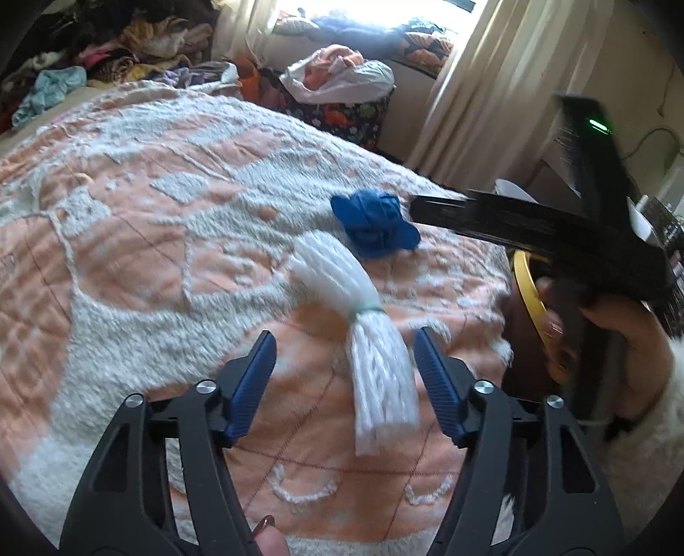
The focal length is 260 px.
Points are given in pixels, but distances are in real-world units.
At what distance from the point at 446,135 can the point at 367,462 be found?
135.9cm

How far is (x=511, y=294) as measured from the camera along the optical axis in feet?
0.892

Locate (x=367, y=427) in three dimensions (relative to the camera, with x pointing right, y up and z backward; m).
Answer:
(0.011, -0.063, -0.093)

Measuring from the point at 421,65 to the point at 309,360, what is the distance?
1495mm

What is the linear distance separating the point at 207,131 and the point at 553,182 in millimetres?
1591

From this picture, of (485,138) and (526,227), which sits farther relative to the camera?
(485,138)

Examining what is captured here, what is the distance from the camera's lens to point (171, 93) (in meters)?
0.354

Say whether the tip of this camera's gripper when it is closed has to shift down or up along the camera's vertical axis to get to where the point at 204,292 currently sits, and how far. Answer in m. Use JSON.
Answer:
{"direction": "up", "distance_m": 0.023}

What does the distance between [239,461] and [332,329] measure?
0.094 meters

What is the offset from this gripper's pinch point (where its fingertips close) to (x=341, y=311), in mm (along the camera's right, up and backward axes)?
(0, 13, -15)

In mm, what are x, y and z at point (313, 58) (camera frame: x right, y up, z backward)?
(-124, 943, -875)

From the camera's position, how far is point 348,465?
11.0 centimetres

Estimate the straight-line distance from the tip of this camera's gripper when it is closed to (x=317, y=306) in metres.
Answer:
0.042

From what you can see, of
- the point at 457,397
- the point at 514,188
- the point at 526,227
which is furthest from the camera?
the point at 514,188

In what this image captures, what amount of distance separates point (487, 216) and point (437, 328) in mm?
91

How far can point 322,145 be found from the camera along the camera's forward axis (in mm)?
317

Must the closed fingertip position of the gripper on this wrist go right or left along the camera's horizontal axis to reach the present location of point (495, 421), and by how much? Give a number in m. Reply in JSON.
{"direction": "right", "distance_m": 0.043}

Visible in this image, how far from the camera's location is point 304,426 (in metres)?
0.117

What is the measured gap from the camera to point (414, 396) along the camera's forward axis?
0.106 meters

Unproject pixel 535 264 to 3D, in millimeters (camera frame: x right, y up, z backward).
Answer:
(317, 14, -346)

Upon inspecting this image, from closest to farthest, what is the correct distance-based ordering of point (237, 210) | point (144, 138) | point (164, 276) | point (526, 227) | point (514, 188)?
1. point (526, 227)
2. point (164, 276)
3. point (237, 210)
4. point (144, 138)
5. point (514, 188)

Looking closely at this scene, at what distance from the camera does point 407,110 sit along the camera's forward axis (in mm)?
1176

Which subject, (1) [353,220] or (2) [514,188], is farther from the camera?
(2) [514,188]

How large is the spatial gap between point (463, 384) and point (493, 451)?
0.102 ft

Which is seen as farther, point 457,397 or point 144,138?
point 144,138

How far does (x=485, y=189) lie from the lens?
123.8 centimetres

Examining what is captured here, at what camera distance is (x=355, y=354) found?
118mm
